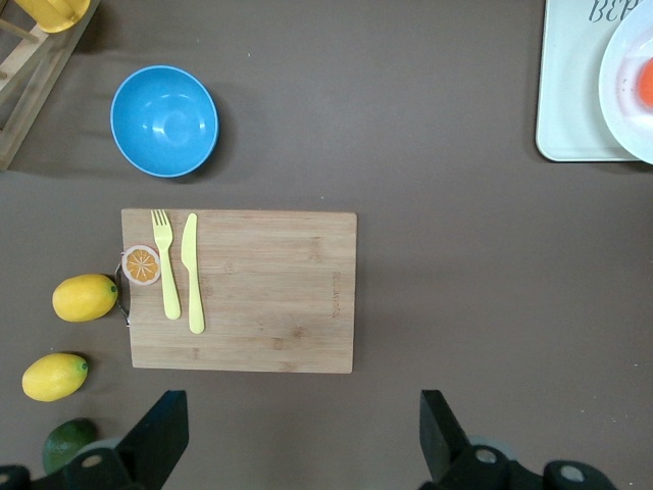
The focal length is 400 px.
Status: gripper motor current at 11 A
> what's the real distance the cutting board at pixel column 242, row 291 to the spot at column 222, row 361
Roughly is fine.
about 112 mm
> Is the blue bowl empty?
Yes, it's empty
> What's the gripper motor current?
11 A
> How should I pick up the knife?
By its handle
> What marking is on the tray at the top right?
It has dark lettering, partly cut off at the photo's edge.
